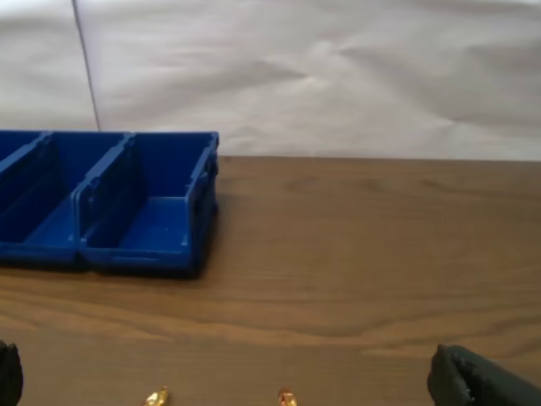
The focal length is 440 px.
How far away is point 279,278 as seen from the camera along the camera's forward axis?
394 millimetres

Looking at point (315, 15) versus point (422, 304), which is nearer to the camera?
point (422, 304)

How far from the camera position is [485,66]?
0.548 meters

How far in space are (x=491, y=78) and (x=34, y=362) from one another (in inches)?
22.33

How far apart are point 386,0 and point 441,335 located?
364 millimetres

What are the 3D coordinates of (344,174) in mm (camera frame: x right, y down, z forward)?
(94, -36, 582)

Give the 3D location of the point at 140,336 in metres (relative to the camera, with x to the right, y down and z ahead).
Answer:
(-0.099, 0.102, 0.328)

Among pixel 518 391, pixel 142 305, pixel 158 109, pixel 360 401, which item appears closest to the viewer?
pixel 518 391

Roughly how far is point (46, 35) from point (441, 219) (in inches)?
20.45

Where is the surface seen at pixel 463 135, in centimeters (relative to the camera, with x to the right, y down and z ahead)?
(24.5, -8.6, 59.2)

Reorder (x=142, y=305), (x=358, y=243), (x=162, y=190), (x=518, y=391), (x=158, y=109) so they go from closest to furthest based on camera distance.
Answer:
(x=518, y=391) → (x=142, y=305) → (x=358, y=243) → (x=162, y=190) → (x=158, y=109)

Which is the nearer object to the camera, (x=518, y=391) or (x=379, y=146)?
(x=518, y=391)

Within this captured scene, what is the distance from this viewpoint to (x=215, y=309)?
35.6 cm

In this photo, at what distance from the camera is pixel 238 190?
0.538 metres

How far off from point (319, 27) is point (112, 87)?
269 mm

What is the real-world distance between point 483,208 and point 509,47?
0.192m

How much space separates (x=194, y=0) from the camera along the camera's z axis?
505 millimetres

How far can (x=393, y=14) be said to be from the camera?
51.3 cm

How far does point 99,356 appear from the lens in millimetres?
308

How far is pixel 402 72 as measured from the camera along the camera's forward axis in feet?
1.786

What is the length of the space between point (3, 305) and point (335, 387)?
276 mm

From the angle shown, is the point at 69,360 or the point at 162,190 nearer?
the point at 69,360

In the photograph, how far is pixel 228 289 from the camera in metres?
0.379
